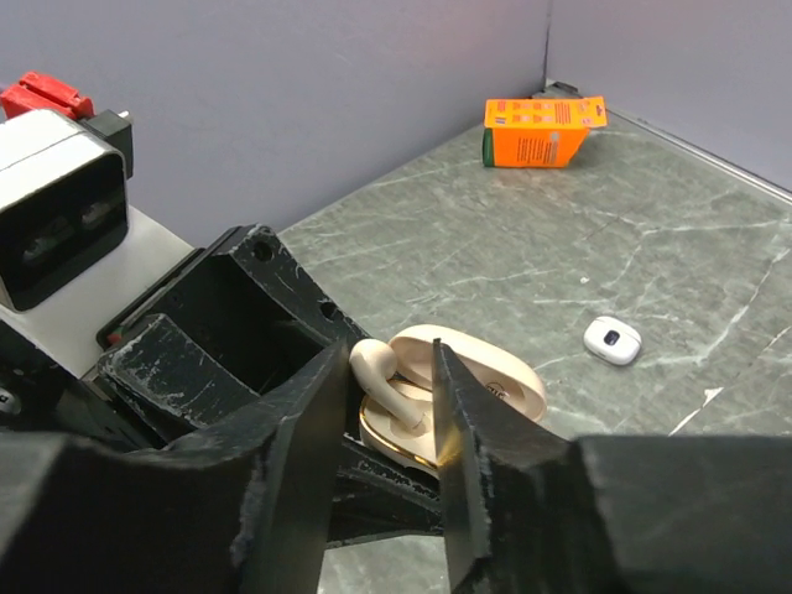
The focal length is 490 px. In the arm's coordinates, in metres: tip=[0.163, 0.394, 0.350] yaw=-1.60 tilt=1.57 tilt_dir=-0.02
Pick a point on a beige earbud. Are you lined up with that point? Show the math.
Beige earbud: pixel (373, 358)
Spot straight below the gripper: (394, 375)
Gap right in the image ≈ -0.007 m
Gap up in the image ≈ 0.004 m
Image right, in the arm's axes = (cos(yaw), sin(yaw)) = (cos(-1.60), sin(-1.60)) = (-0.029, -1.000)
Image up, in the arm's axes = (-sin(yaw), cos(yaw)) = (1.000, -0.029)
Move = gap right * image right + gap up * image up = -0.007 * (-0.029, -1.000) + 0.004 * (1.000, -0.029) = (0.004, 0.007) m
Target = tip + move = (0.163, 0.394) + (0.004, 0.007) = (0.167, 0.401) m
Length of the move = sqrt(0.004^2 + 0.007^2) = 0.008 m
Lined up (within 0.02 m)? 0.008 < 0.02, so yes
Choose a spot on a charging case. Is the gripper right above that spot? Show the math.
Charging case: pixel (512, 383)
Spot straight below the gripper: (394, 375)
Gap right in the image ≈ 0.036 m
Gap up in the image ≈ -0.008 m
Image right, in the arm's axes = (cos(yaw), sin(yaw)) = (cos(-1.60), sin(-1.60)) = (-0.029, -1.000)
Image up, in the arm's axes = (-sin(yaw), cos(yaw)) = (1.000, -0.029)
Move = gap right * image right + gap up * image up = 0.036 * (-0.029, -1.000) + (-0.008) * (1.000, -0.029) = (-0.009, -0.036) m
Target = tip + move = (0.163, 0.394) + (-0.009, -0.036) = (0.154, 0.358) m
Length of the move = sqrt((-0.009)^2 + (-0.036)^2) = 0.037 m
Lined up (within 0.02 m)? 0.037 >= 0.02, so no
